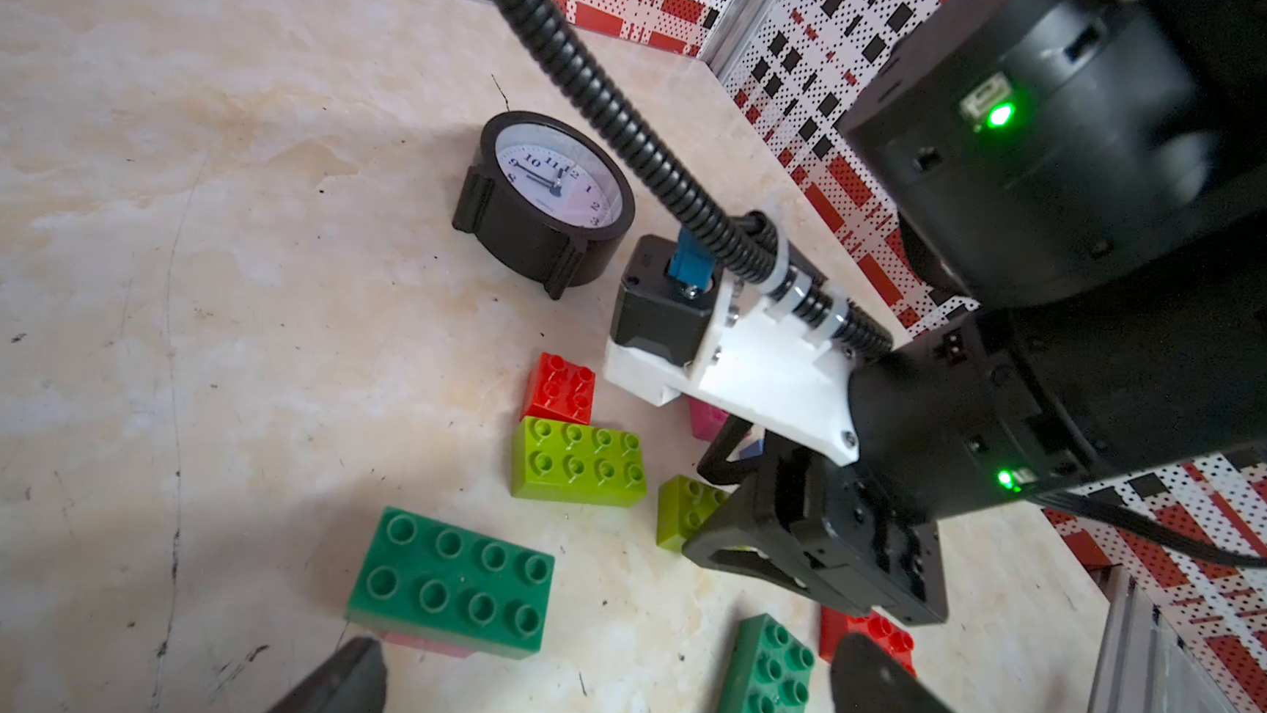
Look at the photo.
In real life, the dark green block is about 6 centimetres long.
